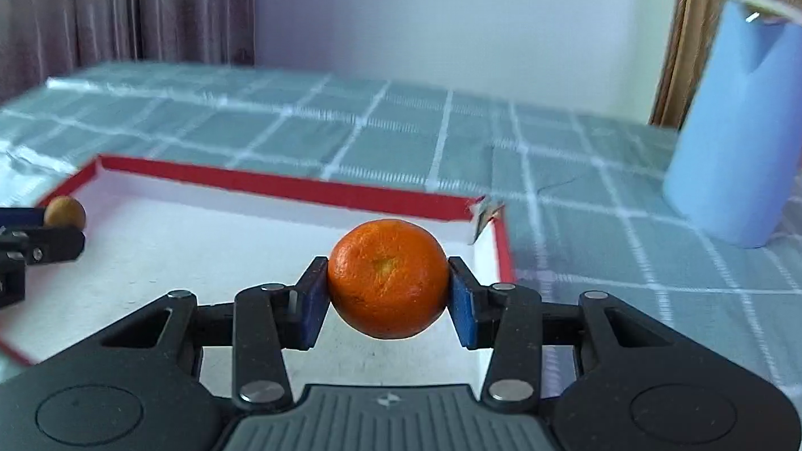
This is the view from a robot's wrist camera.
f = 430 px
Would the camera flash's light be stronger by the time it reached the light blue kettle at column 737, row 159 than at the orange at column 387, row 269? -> No
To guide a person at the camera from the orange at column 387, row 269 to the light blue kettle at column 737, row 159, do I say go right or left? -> Right
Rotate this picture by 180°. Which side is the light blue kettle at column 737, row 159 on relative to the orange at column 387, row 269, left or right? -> Left
